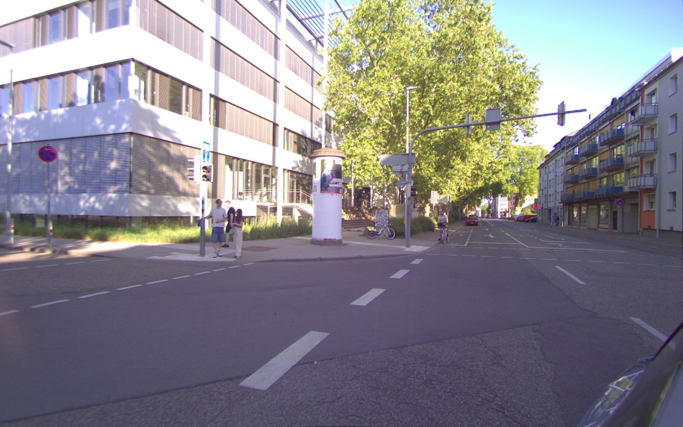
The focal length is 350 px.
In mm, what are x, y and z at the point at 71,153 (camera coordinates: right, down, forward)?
(-15304, -3085, 20350)

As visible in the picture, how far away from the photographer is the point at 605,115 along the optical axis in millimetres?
40622

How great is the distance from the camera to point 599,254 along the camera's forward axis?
13490 mm

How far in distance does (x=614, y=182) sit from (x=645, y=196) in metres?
8.52

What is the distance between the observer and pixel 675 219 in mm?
25742

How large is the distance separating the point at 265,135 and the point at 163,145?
10.8m

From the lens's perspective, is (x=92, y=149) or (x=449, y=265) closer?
(x=449, y=265)

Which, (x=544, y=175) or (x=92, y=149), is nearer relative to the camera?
(x=92, y=149)

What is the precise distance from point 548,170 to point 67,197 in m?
81.4

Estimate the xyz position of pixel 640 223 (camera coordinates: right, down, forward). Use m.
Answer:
(30.18, 1.36, 35.15)

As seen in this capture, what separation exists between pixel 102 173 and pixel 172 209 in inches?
156

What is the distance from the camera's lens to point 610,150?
39595 millimetres

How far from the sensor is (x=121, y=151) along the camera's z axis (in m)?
18.7

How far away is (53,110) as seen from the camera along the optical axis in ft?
67.9

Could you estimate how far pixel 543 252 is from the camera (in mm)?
14293

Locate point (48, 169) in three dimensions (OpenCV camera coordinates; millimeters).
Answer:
(-17232, -2289, 21122)

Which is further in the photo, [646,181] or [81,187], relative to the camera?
[646,181]

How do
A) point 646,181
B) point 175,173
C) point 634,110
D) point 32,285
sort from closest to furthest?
1. point 32,285
2. point 175,173
3. point 646,181
4. point 634,110

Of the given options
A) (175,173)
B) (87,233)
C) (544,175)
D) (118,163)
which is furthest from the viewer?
(544,175)

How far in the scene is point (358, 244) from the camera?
1591 cm

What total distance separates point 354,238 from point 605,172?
3801 cm

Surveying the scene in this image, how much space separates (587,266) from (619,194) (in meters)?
34.3

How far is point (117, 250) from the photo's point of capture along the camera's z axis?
1200 centimetres
